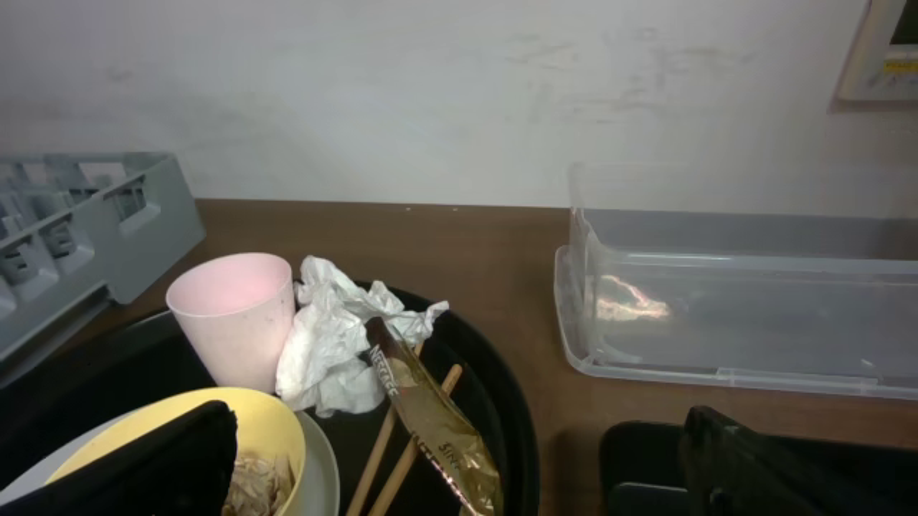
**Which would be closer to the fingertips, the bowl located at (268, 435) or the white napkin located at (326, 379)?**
The bowl.

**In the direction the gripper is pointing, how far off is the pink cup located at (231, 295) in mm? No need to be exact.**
219 mm.

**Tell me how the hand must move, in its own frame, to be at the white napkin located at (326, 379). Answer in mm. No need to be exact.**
88 mm left / 135 mm down / 179 mm forward.

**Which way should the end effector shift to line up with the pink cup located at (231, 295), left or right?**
Left.

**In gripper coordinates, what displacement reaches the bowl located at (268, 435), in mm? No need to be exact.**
104 mm left / 125 mm down / 120 mm forward.

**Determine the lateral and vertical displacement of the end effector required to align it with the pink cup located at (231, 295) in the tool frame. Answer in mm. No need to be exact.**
162 mm left / 94 mm down.

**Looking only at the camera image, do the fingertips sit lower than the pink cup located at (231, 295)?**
Yes.

